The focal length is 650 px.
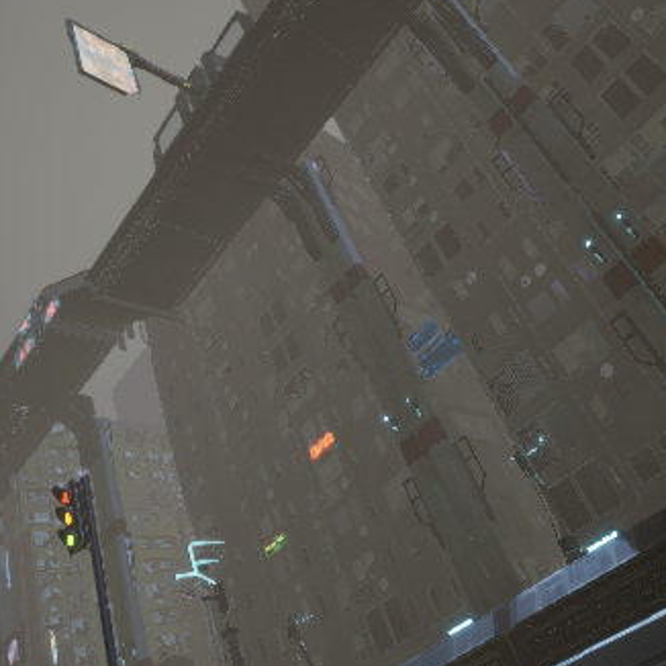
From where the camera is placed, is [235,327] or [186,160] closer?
[186,160]

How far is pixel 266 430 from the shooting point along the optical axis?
43.8 m

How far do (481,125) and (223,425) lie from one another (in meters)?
27.5

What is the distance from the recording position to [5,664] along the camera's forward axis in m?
50.8

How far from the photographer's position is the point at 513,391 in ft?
98.2

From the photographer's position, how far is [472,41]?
27.9 m

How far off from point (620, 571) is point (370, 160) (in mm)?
30095

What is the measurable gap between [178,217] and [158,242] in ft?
6.27

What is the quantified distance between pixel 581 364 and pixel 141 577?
6249 centimetres

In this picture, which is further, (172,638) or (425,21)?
(172,638)

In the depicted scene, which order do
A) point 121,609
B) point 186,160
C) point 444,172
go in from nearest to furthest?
point 186,160
point 444,172
point 121,609

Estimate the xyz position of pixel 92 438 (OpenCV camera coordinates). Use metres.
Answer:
(-16.45, 7.43, 46.63)

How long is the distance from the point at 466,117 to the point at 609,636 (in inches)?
1165

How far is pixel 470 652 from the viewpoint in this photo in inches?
737

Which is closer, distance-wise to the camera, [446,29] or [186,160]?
[446,29]

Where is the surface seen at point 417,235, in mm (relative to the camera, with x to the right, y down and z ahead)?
(4768, -5250, 35950)

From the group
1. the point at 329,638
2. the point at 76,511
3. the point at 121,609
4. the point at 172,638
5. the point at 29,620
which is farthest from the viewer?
the point at 172,638

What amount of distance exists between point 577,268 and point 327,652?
79.0 ft

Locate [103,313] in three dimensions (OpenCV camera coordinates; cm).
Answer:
(-1396, -107, 4174)

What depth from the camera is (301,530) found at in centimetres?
3961

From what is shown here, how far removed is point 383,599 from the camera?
108 feet

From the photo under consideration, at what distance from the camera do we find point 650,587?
1540 centimetres

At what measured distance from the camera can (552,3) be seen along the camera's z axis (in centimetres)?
3660
